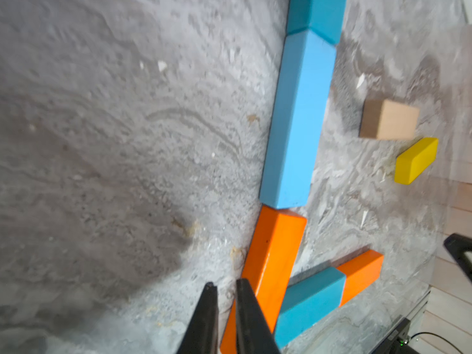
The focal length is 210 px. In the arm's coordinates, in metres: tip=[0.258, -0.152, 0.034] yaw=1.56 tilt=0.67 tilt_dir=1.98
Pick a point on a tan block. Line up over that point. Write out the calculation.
Tan block: at (388, 118)
Spot straight below the gripper: (203, 262)
Error right in the image ≈ 0.165 m
Error up in the image ≈ 0.070 m
Image right, in the arm's axes = (cos(yaw), sin(yaw)) = (cos(1.56), sin(1.56)) = (0.011, 1.000)
Image up, in the arm's axes = (-sin(yaw), cos(yaw)) = (-1.000, 0.011)
Move = error right * image right + error up * image up = 0.165 * (0.011, 1.000) + 0.070 * (-1.000, 0.011) = (-0.068, 0.166) m
Goal = tip + move = (0.258, -0.152) + (-0.068, 0.166) = (0.190, 0.014) m
Length of the move = sqrt((-0.068)^2 + 0.166^2) = 0.179 m
Lined up to begin with (within 0.02 m)? 0.179 >= 0.02, so no
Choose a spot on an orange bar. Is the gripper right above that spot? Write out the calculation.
Orange bar: at (280, 227)
Spot straight below the gripper: (203, 262)
Error right in the image ≈ 0.042 m
Error up in the image ≈ 0.013 m
Image right, in the arm's axes = (cos(yaw), sin(yaw)) = (cos(1.56), sin(1.56)) = (0.011, 1.000)
Image up, in the arm's axes = (-sin(yaw), cos(yaw)) = (-1.000, 0.011)
Move = error right * image right + error up * image up = 0.042 * (0.011, 1.000) + 0.013 * (-1.000, 0.011) = (-0.013, 0.042) m
Goal = tip + move = (0.258, -0.152) + (-0.013, 0.042) = (0.245, -0.110) m
Length of the move = sqrt((-0.013)^2 + 0.042^2) = 0.044 m
Lined up (within 0.02 m)? 0.044 >= 0.02, so no
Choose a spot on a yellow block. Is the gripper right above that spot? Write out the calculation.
Yellow block: at (414, 160)
Spot straight below the gripper: (203, 262)
Error right in the image ≈ 0.256 m
Error up in the image ≈ 0.027 m
Image right, in the arm's axes = (cos(yaw), sin(yaw)) = (cos(1.56), sin(1.56)) = (0.011, 1.000)
Image up, in the arm's axes = (-sin(yaw), cos(yaw)) = (-1.000, 0.011)
Move = error right * image right + error up * image up = 0.256 * (0.011, 1.000) + 0.027 * (-1.000, 0.011) = (-0.024, 0.256) m
Goal = tip + move = (0.258, -0.152) + (-0.024, 0.256) = (0.234, 0.104) m
Length of the move = sqrt((-0.024)^2 + 0.256^2) = 0.257 m
Lined up (within 0.02 m)? 0.257 >= 0.02, so no
